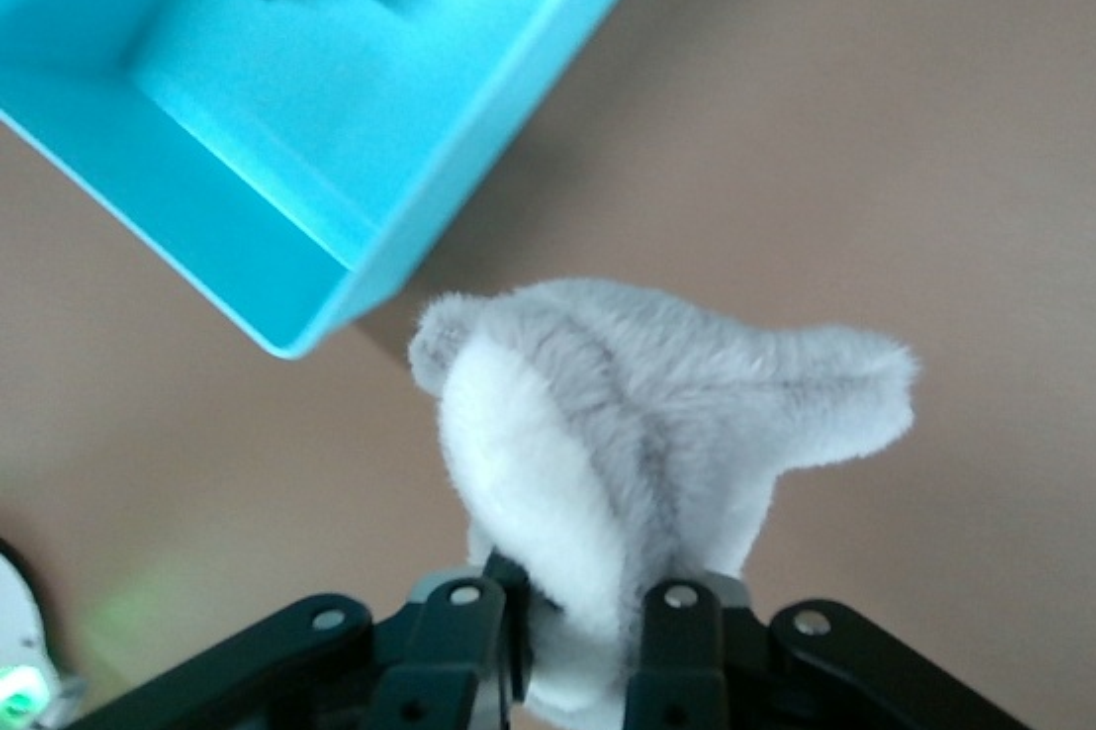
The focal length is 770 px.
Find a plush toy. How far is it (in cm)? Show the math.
Pixel: (622, 426)
Opposite edges: (469, 297), (745, 554)
Span in the image = √((745 − 469)² + (554 − 297)²) = 377 px
Real span ≈ 6.9 cm
Distance from the camera = focal length × real span / span in the image = 770 × 6.9 / 377 = 14.1 cm
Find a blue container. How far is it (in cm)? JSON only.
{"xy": [287, 131], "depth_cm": 45.4}
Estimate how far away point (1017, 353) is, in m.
0.41
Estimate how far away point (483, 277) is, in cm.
45.0
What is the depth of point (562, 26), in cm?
35.5
